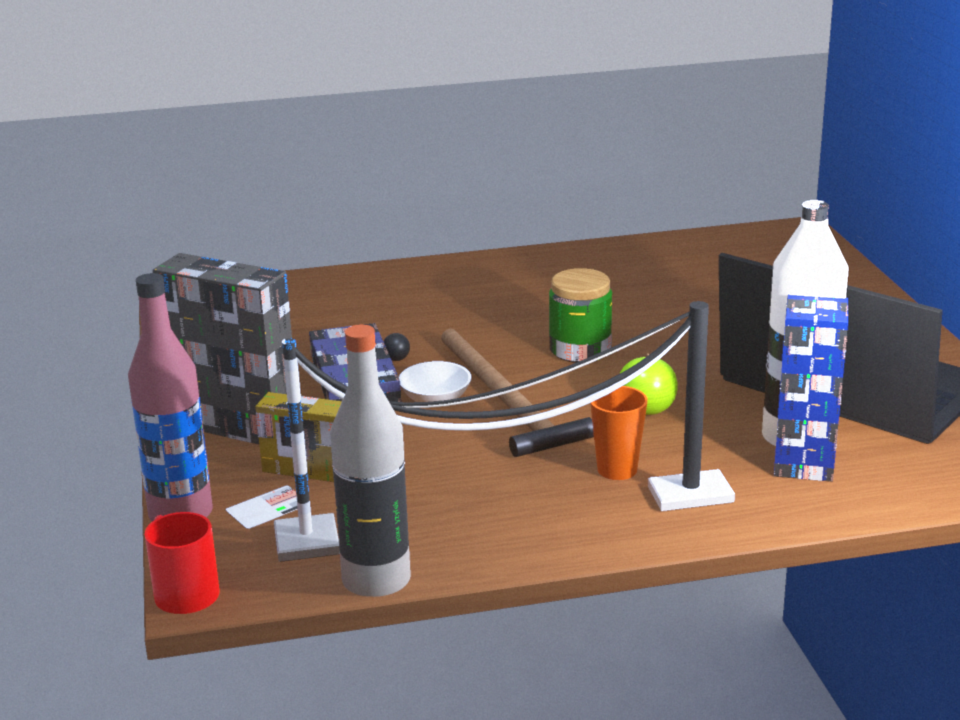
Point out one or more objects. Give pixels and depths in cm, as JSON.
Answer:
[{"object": "mug", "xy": [182, 562], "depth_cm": 158.7}, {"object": "card", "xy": [265, 507], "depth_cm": 180.0}]

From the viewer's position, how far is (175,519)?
5.380 ft

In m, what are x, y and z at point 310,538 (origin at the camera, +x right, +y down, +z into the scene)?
(-0.192, 0.202, 1.713)

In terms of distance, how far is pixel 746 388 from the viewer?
2040mm

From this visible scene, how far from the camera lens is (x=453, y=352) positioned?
2.140m

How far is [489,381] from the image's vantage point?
6.681ft

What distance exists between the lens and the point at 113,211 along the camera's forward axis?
200.99 inches

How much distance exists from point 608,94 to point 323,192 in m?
1.503

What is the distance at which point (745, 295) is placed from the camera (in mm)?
1965

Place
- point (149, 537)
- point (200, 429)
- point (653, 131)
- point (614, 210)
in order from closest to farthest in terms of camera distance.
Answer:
point (149, 537) < point (200, 429) < point (614, 210) < point (653, 131)

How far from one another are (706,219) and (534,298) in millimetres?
2697

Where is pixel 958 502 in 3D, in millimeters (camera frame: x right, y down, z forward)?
(562, 167, 1775)

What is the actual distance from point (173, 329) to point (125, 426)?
6.332 feet

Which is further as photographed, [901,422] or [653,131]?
[653,131]

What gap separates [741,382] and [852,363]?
7.11 inches

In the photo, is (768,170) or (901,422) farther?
(768,170)

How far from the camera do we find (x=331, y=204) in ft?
16.778

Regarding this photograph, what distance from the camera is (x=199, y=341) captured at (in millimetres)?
1904
